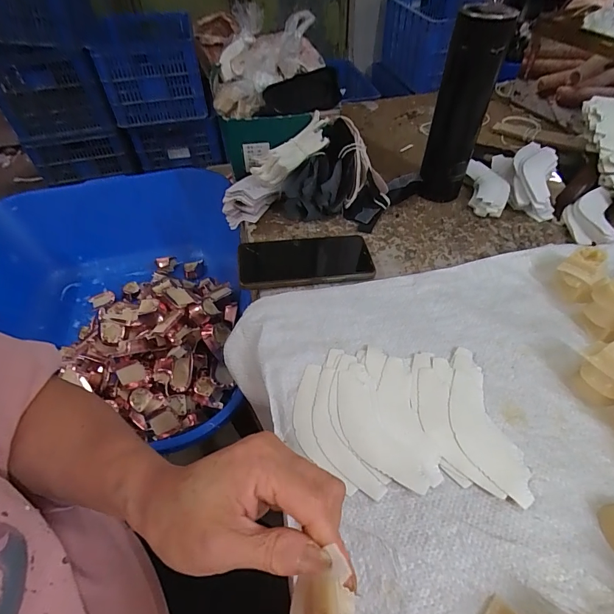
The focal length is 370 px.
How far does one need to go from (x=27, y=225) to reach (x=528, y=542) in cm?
93.3

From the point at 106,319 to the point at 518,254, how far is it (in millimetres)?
549

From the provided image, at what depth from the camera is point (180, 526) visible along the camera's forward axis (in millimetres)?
178

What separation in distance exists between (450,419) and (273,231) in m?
0.32

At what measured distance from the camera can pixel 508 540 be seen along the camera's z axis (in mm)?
268

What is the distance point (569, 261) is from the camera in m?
0.42

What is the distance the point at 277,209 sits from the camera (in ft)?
1.77

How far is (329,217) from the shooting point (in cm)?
53.4

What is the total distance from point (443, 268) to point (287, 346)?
0.725 feet

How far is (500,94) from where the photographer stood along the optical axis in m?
0.85

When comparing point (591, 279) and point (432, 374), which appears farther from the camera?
point (591, 279)

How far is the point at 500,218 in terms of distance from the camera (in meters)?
0.53

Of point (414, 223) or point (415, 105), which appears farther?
point (415, 105)

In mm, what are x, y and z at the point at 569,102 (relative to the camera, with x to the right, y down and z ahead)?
(503, -391, 710)

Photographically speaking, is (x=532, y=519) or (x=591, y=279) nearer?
(x=532, y=519)

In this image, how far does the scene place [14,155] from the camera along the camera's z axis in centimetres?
207.0

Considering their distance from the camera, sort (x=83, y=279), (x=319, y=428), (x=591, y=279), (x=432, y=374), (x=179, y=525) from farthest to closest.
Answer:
(x=83, y=279) → (x=591, y=279) → (x=432, y=374) → (x=319, y=428) → (x=179, y=525)

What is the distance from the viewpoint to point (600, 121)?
0.56 m

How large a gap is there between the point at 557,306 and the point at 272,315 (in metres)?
0.32

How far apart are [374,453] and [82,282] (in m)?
0.75

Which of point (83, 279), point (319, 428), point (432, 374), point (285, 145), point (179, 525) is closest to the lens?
point (179, 525)

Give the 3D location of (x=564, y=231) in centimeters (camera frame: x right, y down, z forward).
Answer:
(35.7, -10.4, 51.4)

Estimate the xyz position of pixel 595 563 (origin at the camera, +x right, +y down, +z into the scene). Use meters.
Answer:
(0.201, 0.179, 0.259)
